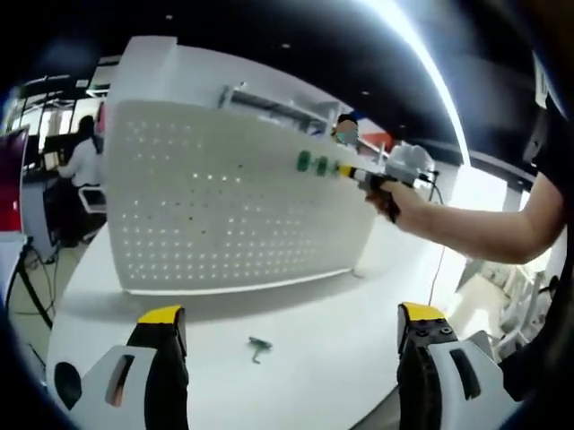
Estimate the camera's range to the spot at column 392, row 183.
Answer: It's 30 cm away.
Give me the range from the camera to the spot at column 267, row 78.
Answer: 240 cm.
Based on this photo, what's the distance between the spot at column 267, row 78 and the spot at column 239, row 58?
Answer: ~59 cm
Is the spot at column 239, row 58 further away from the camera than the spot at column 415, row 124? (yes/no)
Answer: No.
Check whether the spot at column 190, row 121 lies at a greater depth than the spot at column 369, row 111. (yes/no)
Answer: No.
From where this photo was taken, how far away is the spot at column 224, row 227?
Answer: Depth: 35 cm.
